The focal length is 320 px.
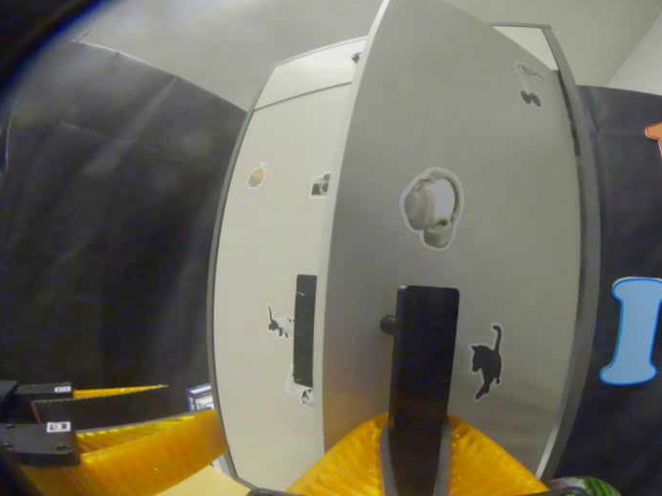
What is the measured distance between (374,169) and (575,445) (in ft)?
2.85

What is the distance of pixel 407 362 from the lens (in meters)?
0.11

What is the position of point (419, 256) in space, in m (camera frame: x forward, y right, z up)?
(0.160, 0.047, -0.005)

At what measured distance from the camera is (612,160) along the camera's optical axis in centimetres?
47.6

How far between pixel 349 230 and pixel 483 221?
87 millimetres

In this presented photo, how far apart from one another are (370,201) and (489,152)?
10.1cm

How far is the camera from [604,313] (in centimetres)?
45.9

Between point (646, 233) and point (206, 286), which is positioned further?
point (206, 286)

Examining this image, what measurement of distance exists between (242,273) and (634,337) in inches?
31.46

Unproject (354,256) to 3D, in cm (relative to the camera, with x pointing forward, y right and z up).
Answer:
(15.5, 1.2, -0.5)

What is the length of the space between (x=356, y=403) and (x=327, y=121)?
411 mm

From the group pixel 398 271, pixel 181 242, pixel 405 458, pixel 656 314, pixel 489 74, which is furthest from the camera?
pixel 181 242

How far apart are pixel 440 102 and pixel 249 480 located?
70.8 cm

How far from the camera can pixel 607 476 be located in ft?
1.07

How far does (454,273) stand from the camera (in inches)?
6.39

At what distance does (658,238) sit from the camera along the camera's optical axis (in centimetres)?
38.1

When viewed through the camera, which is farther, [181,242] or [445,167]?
[181,242]

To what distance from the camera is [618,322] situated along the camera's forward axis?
0.43 meters

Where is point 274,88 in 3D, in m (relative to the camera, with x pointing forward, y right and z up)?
(0.521, -0.132, 0.350)

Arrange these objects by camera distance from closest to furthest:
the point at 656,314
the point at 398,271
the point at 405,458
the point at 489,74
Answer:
the point at 405,458
the point at 398,271
the point at 489,74
the point at 656,314

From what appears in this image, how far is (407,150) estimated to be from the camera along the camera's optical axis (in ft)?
0.56

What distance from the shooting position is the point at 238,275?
1.471 feet

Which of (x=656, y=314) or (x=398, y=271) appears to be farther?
(x=656, y=314)
